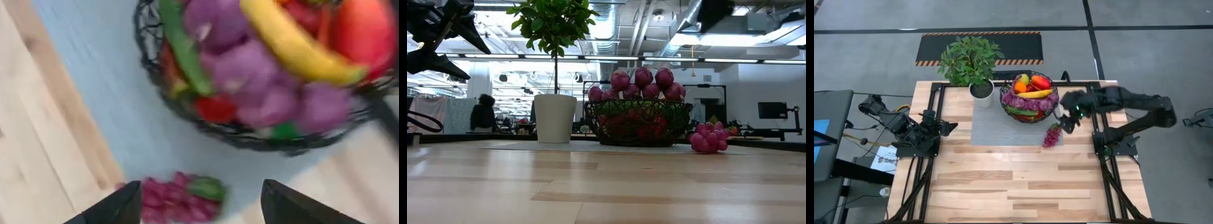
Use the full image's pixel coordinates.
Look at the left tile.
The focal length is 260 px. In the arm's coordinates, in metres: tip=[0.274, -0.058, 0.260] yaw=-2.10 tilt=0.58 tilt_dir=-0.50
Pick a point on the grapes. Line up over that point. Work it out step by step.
Grapes: pixel (175, 198)
Spot straight below the gripper: (187, 200)
Gap right in the picture ≈ -0.015 m
Gap up in the picture ≈ 0.003 m
Picture right, in the arm's axes = (cos(yaw), sin(yaw)) = (cos(-2.10), sin(-2.10)) = (-0.505, -0.863)
Picture up, in the arm's axes = (-sin(yaw), cos(yaw)) = (0.863, -0.505)
Move = gap right · picture right + gap up · picture up = -0.015 · (-0.505, -0.863) + 0.003 · (0.863, -0.505) = (0.010, 0.011) m
Goal = tip + move = (0.274, -0.058) + (0.010, 0.011) = (0.284, -0.047) m
Distance to move = √(0.010² + 0.011²) = 0.015 m
Lined up before moving (within 0.02 m)? 0.015 < 0.02, so yes
